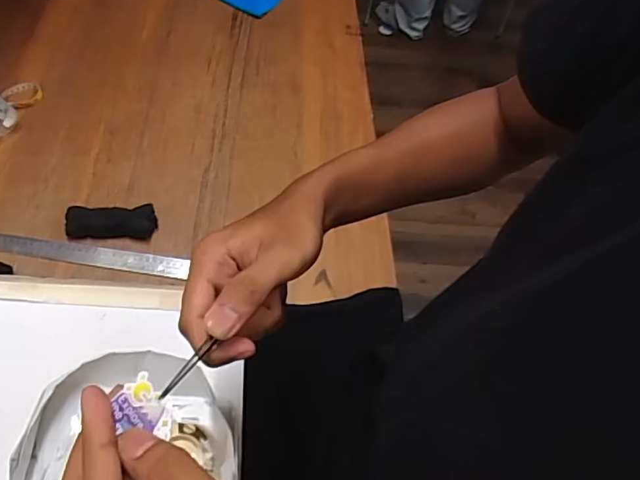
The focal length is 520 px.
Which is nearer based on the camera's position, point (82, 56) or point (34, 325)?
point (34, 325)

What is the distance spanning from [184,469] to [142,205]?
1.916 ft

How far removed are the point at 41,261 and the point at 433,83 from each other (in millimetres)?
1925

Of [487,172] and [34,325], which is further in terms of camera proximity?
[34,325]

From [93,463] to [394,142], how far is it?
309mm

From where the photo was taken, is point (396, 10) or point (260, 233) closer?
point (260, 233)

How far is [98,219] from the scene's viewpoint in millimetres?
732

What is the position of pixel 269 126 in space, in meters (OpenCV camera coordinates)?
(-0.090, -0.204, 0.894)

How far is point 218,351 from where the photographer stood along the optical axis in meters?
0.298

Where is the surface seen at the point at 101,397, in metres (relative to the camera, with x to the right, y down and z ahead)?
(-0.099, 0.069, 0.236)

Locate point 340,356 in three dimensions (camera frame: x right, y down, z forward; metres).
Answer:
(0.024, 0.155, 0.770)

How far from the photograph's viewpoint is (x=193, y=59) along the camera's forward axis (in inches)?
37.17

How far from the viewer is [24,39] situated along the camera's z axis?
3.061ft

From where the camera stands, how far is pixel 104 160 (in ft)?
2.629

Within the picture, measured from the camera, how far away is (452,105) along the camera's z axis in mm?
469

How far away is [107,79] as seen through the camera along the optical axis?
33.89 inches

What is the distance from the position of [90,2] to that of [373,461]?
100.0 cm

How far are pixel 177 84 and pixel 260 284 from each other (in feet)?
2.385

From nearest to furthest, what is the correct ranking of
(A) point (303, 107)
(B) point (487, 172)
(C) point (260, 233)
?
(C) point (260, 233) → (B) point (487, 172) → (A) point (303, 107)

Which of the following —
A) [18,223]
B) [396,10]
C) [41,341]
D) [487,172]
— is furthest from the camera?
[396,10]

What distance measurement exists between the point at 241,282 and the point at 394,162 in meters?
0.182

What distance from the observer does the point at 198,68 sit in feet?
3.084

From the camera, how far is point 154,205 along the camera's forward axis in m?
0.770
